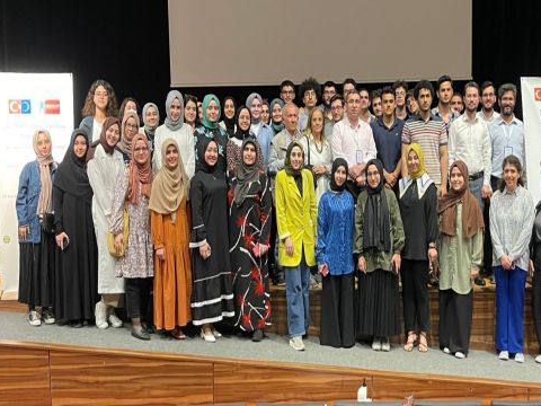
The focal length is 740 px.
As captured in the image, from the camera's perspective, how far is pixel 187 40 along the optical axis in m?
7.41

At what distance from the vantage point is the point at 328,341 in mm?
4935

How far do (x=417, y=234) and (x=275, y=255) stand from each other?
1050mm

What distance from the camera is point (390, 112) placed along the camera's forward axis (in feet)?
16.7

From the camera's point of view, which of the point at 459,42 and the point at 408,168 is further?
the point at 459,42

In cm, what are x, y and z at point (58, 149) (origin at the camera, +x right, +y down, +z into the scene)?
(-161, -41, 565)

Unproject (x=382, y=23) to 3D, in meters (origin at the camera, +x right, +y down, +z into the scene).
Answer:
(1.12, -1.80, 7.34)

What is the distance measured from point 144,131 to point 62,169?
0.59 m

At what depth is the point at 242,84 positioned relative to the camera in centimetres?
745

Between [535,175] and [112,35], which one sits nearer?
[535,175]

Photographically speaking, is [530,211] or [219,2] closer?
[530,211]

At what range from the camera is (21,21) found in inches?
300

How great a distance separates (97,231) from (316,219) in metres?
1.43

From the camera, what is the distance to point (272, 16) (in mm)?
7414

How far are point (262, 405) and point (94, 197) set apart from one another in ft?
6.10

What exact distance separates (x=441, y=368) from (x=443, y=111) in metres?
1.83

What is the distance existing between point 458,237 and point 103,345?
2384 mm

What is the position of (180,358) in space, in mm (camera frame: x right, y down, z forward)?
(-552, 956, 4576)

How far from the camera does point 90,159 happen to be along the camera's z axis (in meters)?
4.82

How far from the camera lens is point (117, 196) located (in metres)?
4.72

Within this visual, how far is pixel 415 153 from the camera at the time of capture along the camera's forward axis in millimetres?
4717
